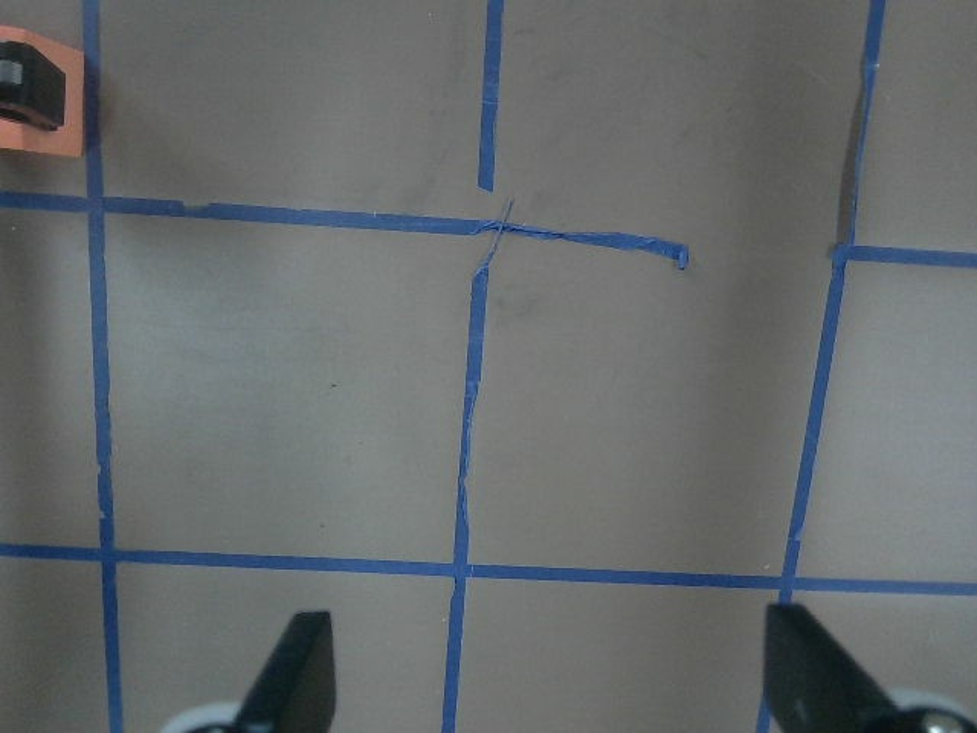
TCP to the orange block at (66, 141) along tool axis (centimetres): 26.5
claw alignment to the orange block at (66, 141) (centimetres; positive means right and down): -26.1, -16.3
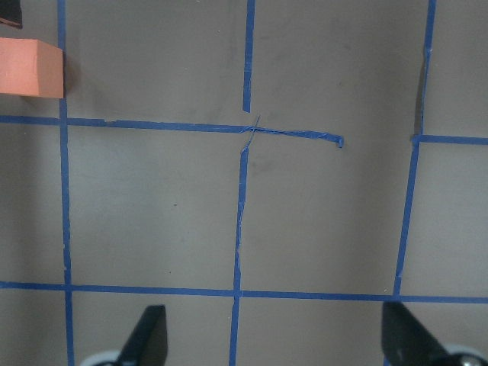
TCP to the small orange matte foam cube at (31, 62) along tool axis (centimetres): 25.9
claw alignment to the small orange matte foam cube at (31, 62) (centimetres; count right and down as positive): -25.9, -17.0
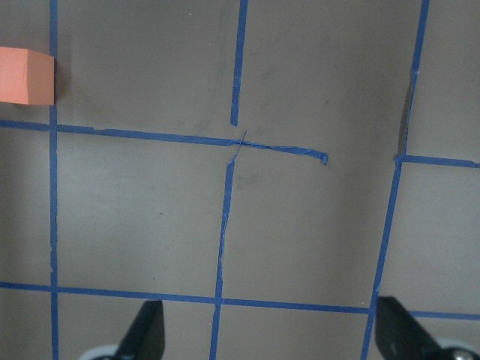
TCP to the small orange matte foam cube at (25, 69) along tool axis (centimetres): 25.5
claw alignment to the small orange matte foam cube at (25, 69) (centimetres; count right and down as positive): -26.3, -16.1
